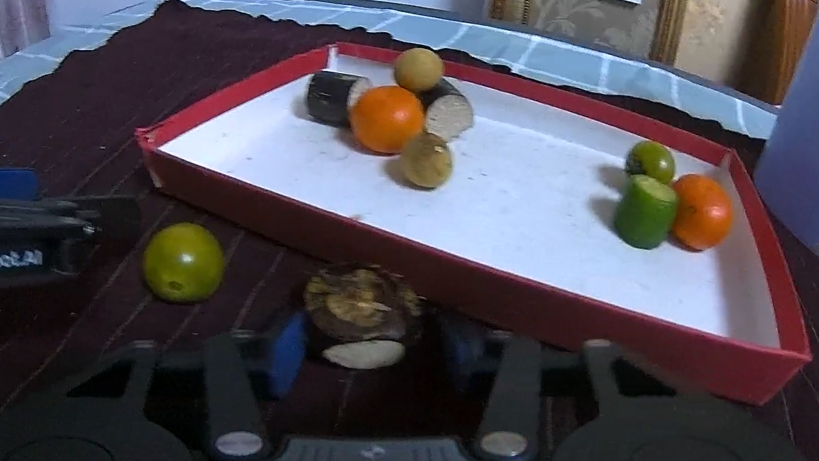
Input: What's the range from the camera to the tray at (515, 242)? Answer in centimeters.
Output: 20.7 centimeters, roughly.
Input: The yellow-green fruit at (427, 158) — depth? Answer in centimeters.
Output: Maybe 22.9 centimeters.
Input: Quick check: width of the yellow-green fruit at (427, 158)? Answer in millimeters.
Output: About 27 millimeters, judging by the image.
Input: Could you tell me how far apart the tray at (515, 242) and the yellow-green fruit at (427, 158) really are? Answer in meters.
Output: It's about 0.061 meters.
